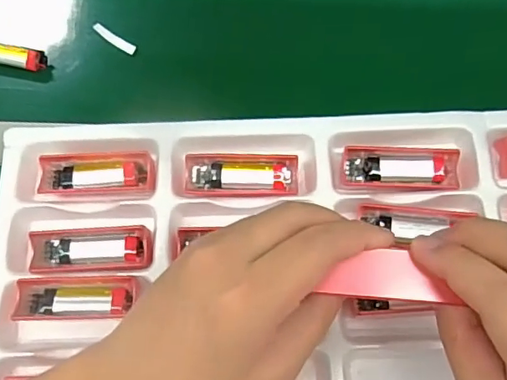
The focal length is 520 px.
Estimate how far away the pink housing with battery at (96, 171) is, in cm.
37.2
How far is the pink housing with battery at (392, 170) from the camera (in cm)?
37.0
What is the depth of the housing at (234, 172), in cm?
36.9
